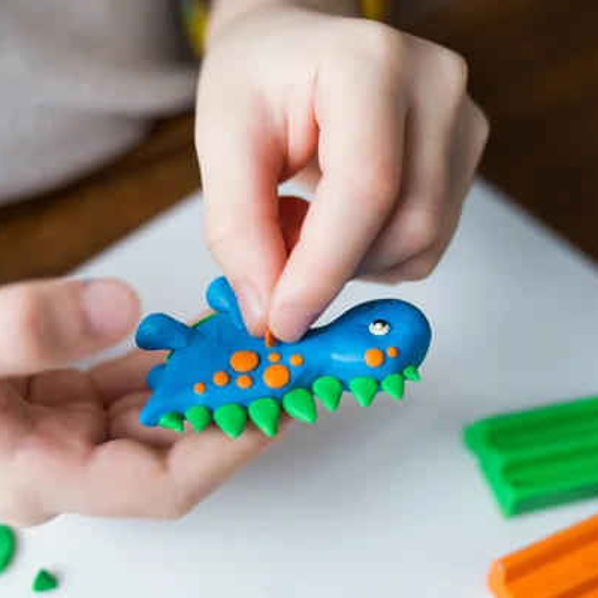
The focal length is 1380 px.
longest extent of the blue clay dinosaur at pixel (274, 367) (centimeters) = 5.7
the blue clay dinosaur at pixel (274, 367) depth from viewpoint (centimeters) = 28.1
